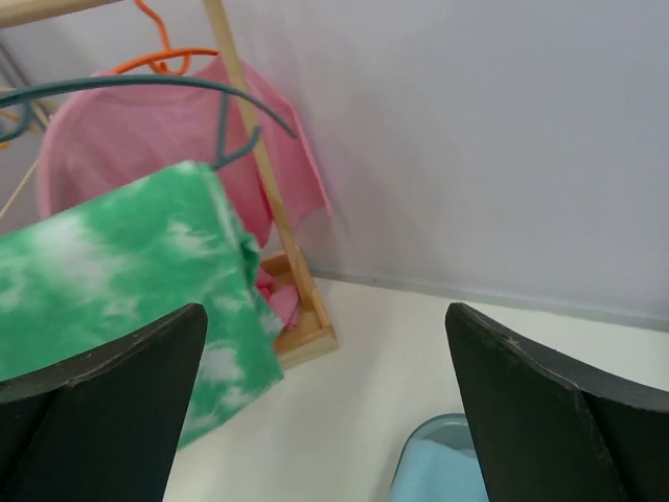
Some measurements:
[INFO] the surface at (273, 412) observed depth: 65.3 centimetres
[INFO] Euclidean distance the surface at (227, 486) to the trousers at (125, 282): 41.9 centimetres
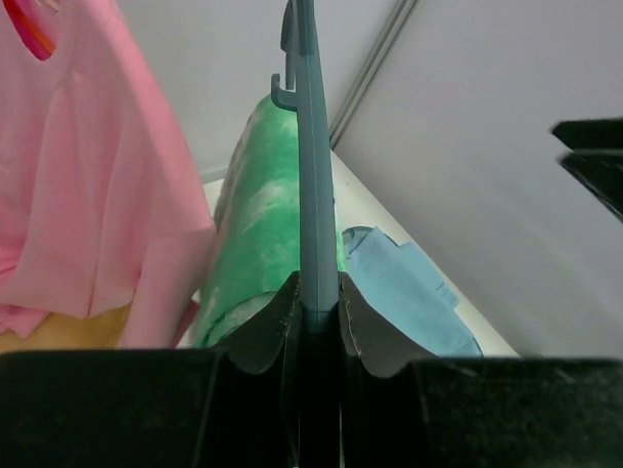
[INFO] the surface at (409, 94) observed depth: 89.6 centimetres
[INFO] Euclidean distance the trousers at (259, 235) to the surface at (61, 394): 15.2 centimetres
